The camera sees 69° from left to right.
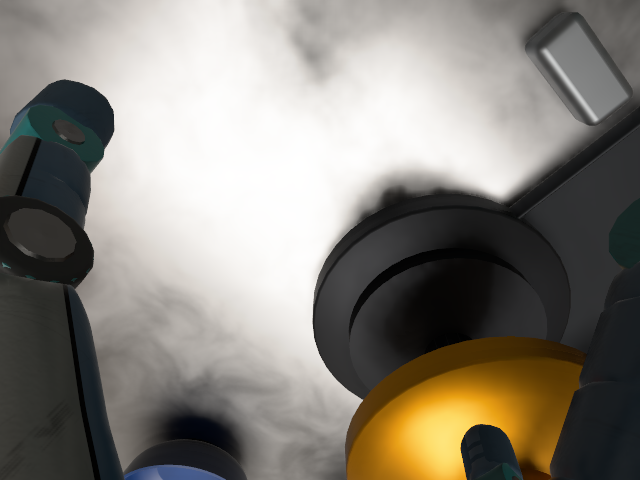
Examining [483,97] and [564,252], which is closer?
[483,97]

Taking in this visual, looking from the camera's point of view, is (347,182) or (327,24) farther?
(347,182)

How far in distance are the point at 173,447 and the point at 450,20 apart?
38.9cm

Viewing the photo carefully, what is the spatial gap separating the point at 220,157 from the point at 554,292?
0.821 ft

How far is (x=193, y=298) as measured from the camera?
362mm

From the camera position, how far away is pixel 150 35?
0.909 ft

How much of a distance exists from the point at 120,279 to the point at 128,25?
0.181m

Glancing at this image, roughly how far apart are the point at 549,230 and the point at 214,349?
0.902 ft

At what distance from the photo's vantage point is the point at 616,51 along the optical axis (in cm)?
27.9

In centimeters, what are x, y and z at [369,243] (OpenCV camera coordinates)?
(3.3, 0.2, 31.2)

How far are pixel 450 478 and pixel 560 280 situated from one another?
176mm

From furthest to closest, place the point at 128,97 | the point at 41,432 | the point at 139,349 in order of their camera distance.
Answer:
the point at 139,349 > the point at 128,97 > the point at 41,432

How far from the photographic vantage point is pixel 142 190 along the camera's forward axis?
0.322 meters

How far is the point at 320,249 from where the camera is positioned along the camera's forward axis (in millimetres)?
342

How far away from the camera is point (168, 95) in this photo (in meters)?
0.293

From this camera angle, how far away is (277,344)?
382 millimetres

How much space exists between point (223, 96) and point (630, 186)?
10.91 inches

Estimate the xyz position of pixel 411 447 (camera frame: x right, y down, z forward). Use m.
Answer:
(0.042, 0.095, 0.212)

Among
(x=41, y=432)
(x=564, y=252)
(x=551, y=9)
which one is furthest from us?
(x=564, y=252)

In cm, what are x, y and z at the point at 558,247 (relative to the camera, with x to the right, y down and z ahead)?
(17.2, 0.5, 33.5)

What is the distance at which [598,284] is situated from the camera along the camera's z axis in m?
0.349

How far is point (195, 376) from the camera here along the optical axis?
399 mm

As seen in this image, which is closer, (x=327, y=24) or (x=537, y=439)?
(x=537, y=439)
